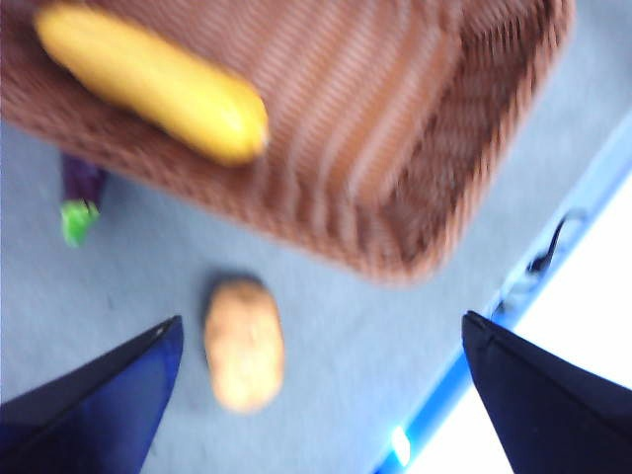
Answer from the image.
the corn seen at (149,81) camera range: 11 in
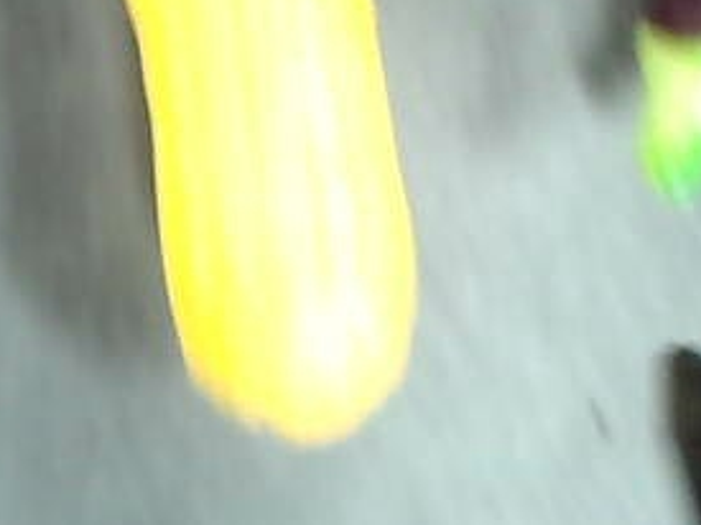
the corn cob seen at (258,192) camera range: 7 in
